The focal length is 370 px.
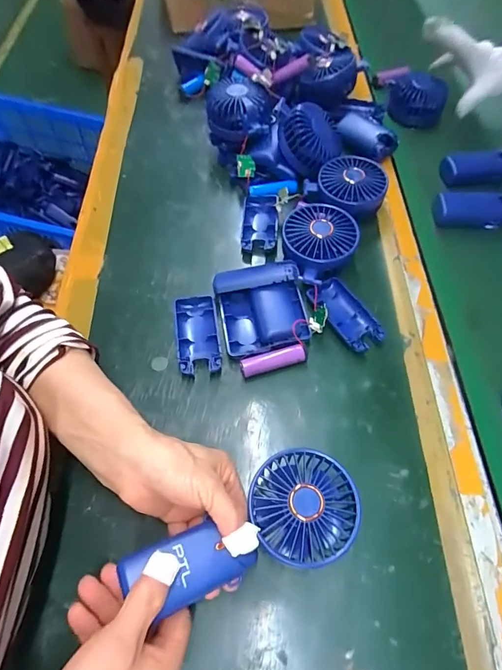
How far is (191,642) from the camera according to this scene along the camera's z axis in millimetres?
263

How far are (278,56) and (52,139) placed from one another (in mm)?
1057

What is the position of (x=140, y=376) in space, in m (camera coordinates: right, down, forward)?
(-0.113, 0.045, 0.386)

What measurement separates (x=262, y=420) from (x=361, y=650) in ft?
0.648

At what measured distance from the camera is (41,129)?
1.362m

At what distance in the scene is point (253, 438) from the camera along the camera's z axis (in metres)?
0.351

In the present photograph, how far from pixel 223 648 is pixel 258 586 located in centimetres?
4.8

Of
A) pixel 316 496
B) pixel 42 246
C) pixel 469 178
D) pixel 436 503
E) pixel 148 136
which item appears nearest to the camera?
pixel 316 496

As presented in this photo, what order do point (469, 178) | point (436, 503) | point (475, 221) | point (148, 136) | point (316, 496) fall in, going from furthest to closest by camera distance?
point (148, 136) > point (469, 178) > point (475, 221) > point (436, 503) > point (316, 496)

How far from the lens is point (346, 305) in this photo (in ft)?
1.382

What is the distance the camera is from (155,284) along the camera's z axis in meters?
0.452

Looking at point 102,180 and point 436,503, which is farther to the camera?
point 102,180

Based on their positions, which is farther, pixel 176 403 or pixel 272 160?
pixel 272 160

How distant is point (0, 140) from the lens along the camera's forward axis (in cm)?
141.2

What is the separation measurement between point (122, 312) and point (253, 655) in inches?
13.50

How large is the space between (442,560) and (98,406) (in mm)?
304

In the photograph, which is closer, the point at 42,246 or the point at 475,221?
the point at 475,221

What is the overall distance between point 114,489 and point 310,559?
15.1 centimetres

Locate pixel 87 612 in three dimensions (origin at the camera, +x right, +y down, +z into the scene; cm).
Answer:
(-11.0, 18.9, 24.2)

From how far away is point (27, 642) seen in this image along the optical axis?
0.265 metres

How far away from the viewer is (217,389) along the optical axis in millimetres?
377

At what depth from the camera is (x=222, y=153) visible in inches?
22.12

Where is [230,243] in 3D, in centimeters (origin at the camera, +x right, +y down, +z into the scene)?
(-2.4, -11.3, 48.6)
